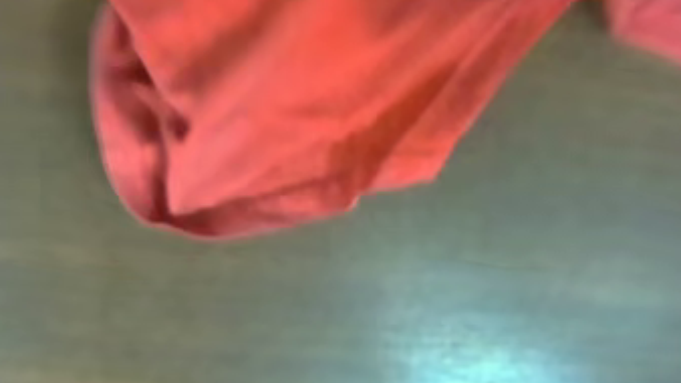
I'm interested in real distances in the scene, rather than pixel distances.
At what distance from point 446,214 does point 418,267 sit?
0.085ft

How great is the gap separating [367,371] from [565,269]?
0.103 meters

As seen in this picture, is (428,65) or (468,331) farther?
(468,331)

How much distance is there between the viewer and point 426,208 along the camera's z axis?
289 millimetres

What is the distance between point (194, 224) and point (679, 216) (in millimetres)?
225

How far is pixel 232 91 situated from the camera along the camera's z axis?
0.247 metres

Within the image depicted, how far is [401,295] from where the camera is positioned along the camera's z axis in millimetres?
295

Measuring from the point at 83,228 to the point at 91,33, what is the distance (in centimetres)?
7.5

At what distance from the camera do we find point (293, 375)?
0.289 m

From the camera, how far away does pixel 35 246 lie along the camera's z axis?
24.5 centimetres

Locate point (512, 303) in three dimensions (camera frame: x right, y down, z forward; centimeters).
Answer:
(7.8, 5.2, 31.2)

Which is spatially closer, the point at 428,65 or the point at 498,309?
the point at 428,65

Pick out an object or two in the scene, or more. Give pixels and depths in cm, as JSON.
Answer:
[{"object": "bunched sleeve", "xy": [287, 55], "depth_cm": 25.1}]

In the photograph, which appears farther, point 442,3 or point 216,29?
point 442,3

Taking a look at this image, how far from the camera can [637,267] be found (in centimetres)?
32.7

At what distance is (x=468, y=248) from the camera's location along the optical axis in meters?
0.299

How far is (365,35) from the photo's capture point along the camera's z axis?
260 mm

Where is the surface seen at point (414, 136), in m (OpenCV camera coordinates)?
(0.029, -0.022, 0.274)
